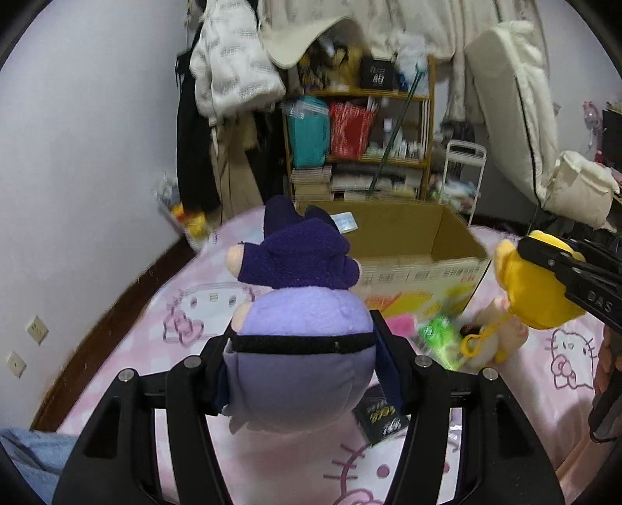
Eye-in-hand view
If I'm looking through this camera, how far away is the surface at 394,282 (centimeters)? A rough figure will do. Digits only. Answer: 24
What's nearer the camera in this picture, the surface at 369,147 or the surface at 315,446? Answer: surface at 315,446
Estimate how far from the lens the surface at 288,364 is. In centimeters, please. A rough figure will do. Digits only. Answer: 7
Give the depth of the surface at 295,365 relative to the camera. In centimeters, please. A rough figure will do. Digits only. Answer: 7
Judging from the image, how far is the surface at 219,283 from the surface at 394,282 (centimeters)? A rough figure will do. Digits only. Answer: 29
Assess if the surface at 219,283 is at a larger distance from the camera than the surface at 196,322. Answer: Yes
